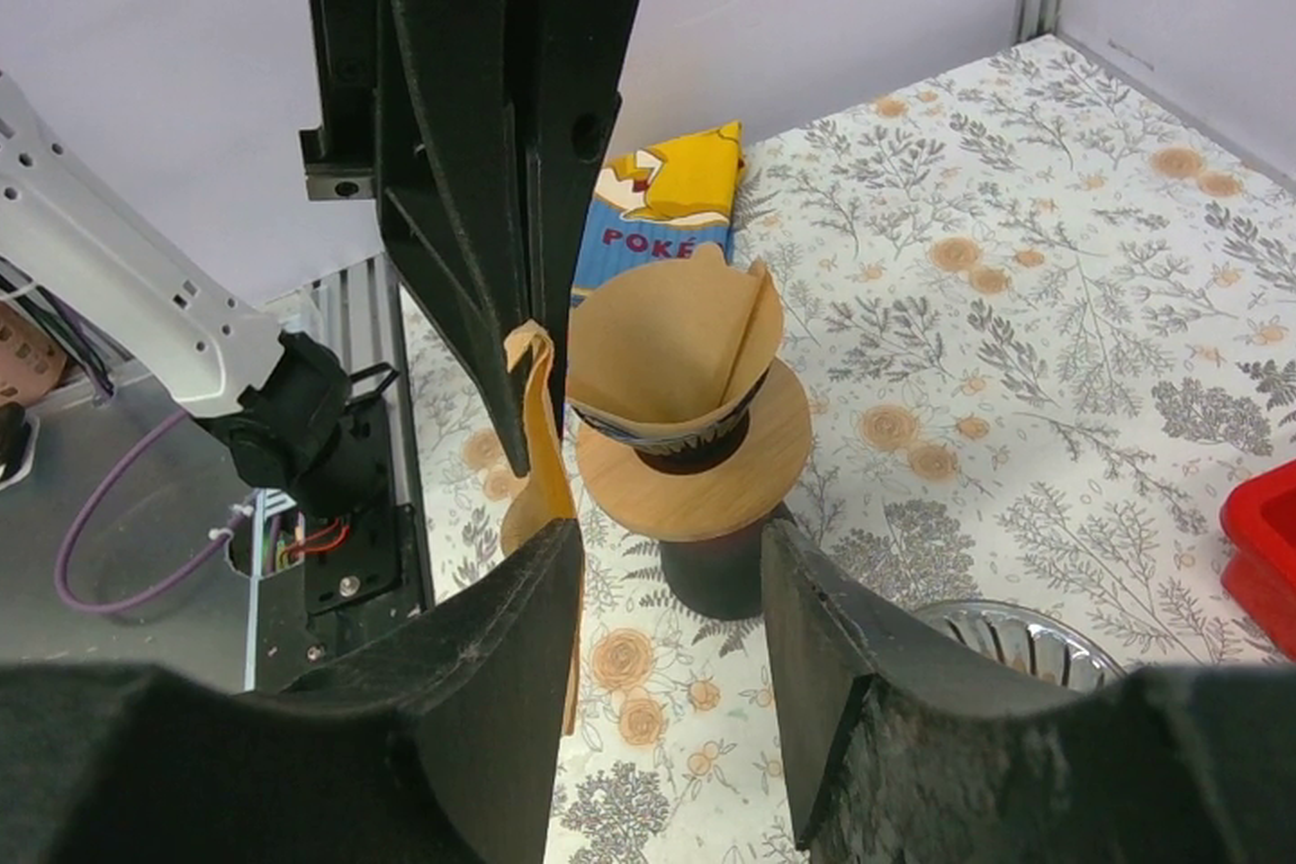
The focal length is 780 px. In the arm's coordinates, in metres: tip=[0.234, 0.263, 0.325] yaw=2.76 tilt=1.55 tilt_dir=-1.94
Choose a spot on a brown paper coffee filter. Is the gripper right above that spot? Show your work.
Brown paper coffee filter: pixel (679, 324)
Spot straight below the gripper: (811, 859)
Gap right in the picture: about -0.025 m
Gap up in the picture: about 0.193 m
Picture right, in the arm's axes = (cos(yaw), sin(yaw)) = (cos(2.76), sin(2.76)) = (-0.928, 0.372)
Picture up, in the arm's axes = (-sin(yaw), cos(yaw)) = (-0.372, -0.928)
Move = gap right * picture right + gap up * picture up = -0.025 * (-0.928, 0.372) + 0.193 * (-0.372, -0.928) = (-0.049, -0.188) m
Target = tip + move = (0.234, 0.263) + (-0.049, -0.188) = (0.185, 0.075) m
Distance to move = sqrt((-0.049)^2 + (-0.188)^2) = 0.194 m
Lined up (within 0.02 m)? 0.194 >= 0.02, so no
